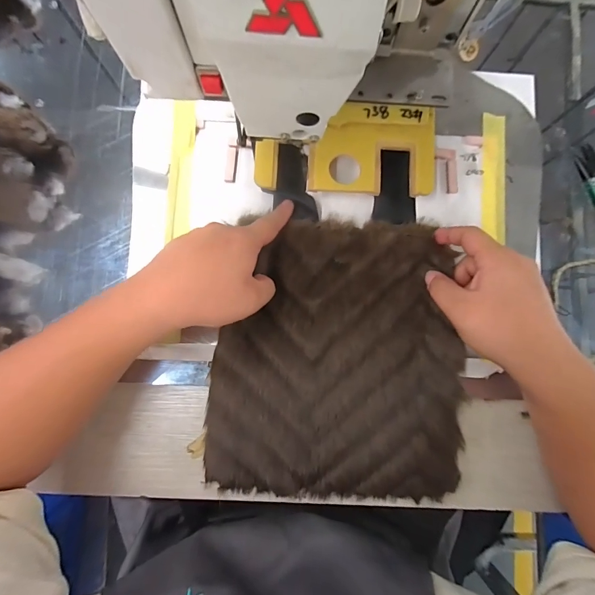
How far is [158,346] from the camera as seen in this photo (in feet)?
1.131

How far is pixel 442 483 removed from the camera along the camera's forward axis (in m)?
0.342

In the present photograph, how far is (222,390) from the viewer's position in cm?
32.7

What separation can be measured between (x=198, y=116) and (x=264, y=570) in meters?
0.430

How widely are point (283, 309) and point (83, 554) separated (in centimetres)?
57.8

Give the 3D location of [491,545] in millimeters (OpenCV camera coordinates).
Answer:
(272, 348, 483)

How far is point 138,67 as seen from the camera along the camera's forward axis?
0.220 m

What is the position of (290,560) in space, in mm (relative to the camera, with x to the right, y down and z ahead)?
(-5, 216, 284)

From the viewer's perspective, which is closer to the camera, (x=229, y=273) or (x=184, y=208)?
(x=229, y=273)

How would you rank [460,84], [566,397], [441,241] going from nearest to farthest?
[566,397]
[441,241]
[460,84]

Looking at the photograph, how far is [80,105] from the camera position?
0.378m

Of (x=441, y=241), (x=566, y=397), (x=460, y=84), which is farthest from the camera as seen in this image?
(x=460, y=84)

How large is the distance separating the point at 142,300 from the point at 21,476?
0.187m

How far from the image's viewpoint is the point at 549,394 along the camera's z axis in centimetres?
26.7

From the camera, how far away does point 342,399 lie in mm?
336

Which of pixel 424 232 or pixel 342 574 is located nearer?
pixel 342 574

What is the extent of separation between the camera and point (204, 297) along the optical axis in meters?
0.269

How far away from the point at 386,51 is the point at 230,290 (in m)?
0.294

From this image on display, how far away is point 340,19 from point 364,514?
494mm

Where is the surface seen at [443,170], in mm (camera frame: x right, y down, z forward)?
(158, -138, 374)

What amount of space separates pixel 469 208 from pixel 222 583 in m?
0.401

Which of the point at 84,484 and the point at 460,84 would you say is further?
the point at 460,84

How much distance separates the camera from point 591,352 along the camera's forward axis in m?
0.359
